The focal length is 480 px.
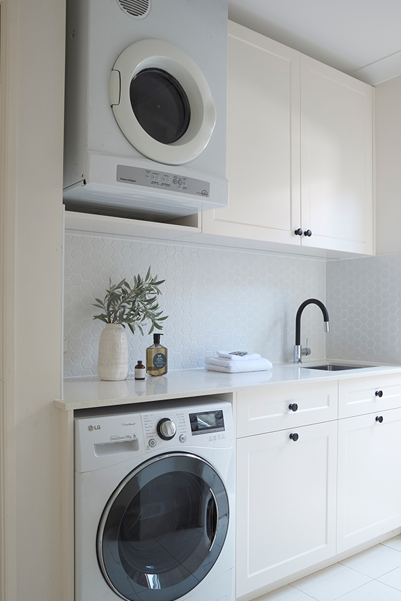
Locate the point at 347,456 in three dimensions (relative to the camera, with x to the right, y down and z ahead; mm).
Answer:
(706, 749, 2263)

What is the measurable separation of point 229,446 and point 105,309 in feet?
2.45

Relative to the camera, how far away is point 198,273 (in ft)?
8.21

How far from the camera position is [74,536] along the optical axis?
1.45 m

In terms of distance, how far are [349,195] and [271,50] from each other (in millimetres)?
879

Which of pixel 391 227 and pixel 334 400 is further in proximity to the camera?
pixel 391 227

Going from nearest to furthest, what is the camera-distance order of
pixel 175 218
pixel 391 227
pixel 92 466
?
pixel 92 466
pixel 175 218
pixel 391 227

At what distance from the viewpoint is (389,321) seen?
2.78 meters

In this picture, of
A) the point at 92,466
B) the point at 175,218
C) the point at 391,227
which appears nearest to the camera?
the point at 92,466

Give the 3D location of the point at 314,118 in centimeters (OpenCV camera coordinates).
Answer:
(60, -96, 253)

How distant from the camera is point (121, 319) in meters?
1.99

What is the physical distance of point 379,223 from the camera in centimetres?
284

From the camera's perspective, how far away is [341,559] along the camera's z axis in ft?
7.58

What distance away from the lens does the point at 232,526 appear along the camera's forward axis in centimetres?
176

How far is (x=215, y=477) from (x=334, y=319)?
1699 millimetres

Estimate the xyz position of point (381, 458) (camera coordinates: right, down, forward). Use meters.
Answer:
(0.93, 0.82, 2.43)

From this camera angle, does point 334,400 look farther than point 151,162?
Yes

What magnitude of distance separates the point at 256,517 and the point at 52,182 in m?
1.47

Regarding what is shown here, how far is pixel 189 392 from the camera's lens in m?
1.68

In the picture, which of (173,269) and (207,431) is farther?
(173,269)

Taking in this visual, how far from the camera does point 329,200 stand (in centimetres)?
260

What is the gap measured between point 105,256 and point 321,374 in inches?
44.9

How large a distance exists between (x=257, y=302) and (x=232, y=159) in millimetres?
894
